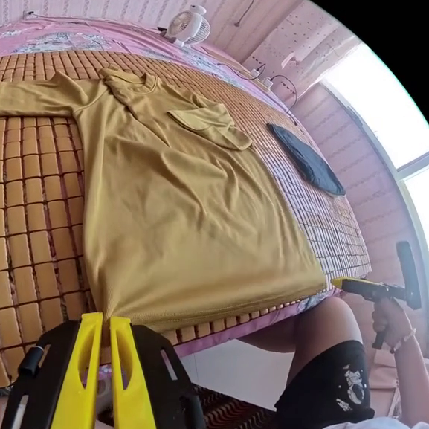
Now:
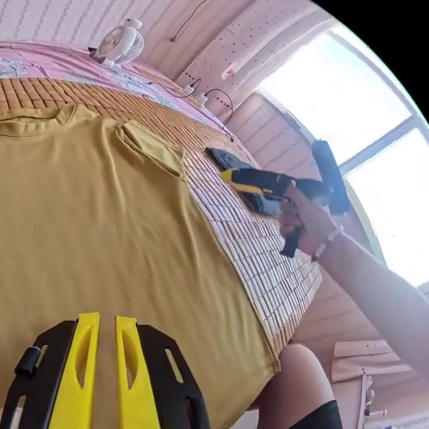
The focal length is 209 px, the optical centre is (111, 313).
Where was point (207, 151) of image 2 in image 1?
[268, 126]
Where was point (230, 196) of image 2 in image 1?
[284, 163]
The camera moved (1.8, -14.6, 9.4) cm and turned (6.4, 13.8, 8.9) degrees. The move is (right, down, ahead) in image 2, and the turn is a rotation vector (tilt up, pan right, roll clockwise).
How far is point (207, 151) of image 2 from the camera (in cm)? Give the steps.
Match in image 1: (268, 126)
Lens distortion: too large to triangulate
Depth by eye ≈ 48.1 cm
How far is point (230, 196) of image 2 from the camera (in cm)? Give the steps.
Match in image 1: (284, 163)
Lens distortion: too large to triangulate
Depth by eye ≈ 42.5 cm
